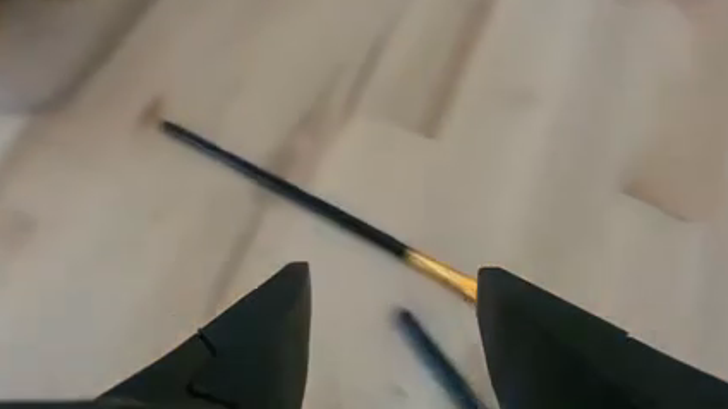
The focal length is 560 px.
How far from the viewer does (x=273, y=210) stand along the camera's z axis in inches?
9.62

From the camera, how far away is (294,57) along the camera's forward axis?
27.7cm

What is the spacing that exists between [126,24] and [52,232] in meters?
0.113

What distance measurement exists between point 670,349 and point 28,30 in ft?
1.089

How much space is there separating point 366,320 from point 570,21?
7.88 inches

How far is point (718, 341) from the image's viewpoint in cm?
24.2

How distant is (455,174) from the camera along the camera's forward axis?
0.261 meters

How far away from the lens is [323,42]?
0.928 feet

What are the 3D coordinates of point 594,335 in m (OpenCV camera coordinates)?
(0.031, 0.018, 0.076)

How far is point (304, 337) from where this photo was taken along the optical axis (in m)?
0.095

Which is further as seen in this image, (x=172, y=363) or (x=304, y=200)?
(x=304, y=200)

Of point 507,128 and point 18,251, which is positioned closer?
point 18,251

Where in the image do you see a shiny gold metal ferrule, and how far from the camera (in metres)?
(442, 272), 0.241 metres

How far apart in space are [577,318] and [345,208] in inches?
6.75

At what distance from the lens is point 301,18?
28.7 centimetres

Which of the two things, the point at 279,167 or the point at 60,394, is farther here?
the point at 279,167

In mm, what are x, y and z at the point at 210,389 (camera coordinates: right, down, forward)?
(-17, 20, 61)

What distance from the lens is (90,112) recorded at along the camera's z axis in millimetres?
253
